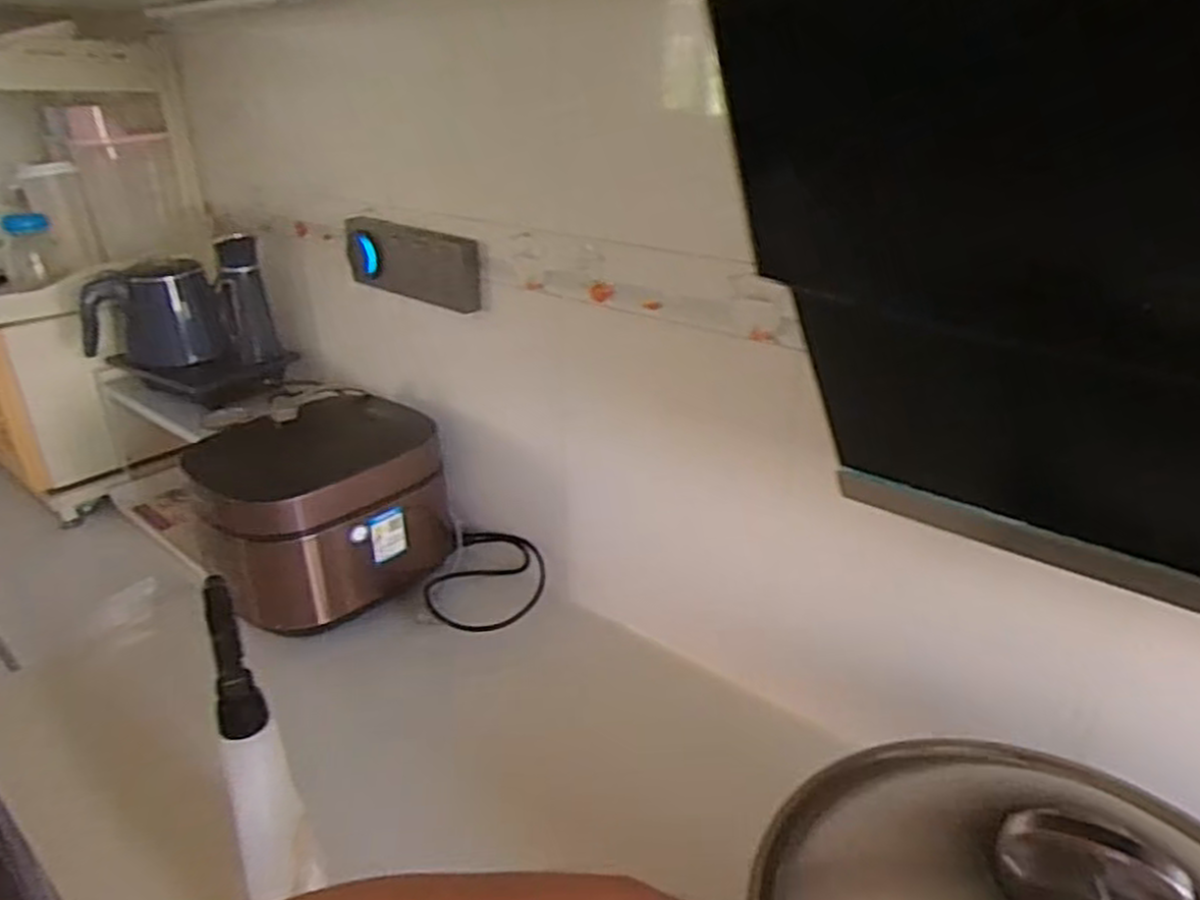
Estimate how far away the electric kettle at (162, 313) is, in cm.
127.7
